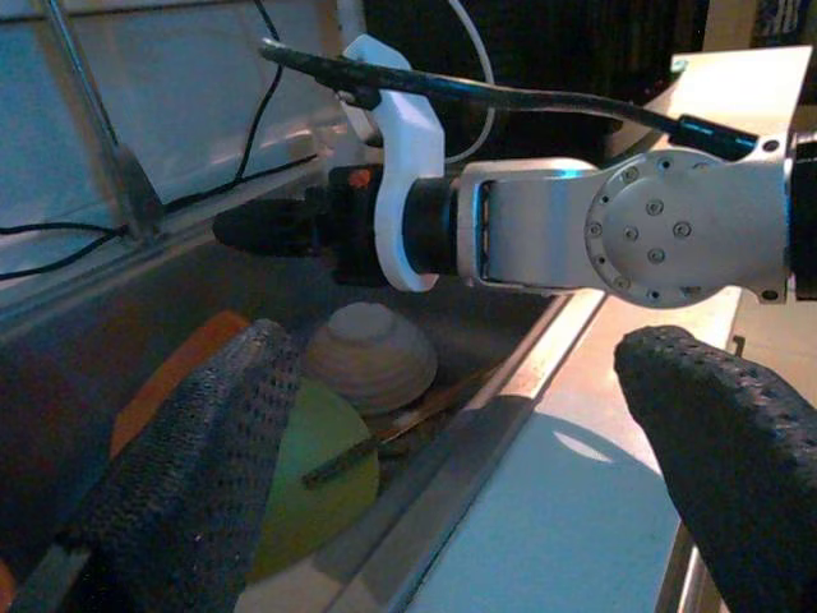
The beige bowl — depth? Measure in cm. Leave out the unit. 53.3
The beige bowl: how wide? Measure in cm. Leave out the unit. 13.5
